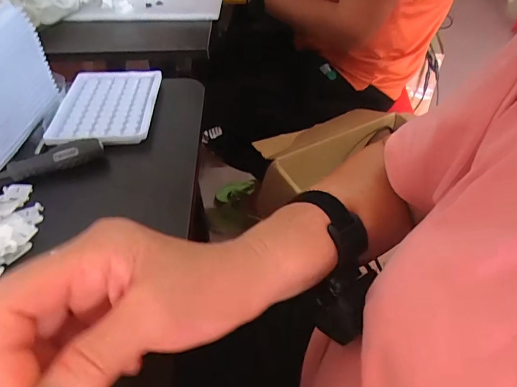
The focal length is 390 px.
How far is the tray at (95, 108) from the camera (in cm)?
44.0
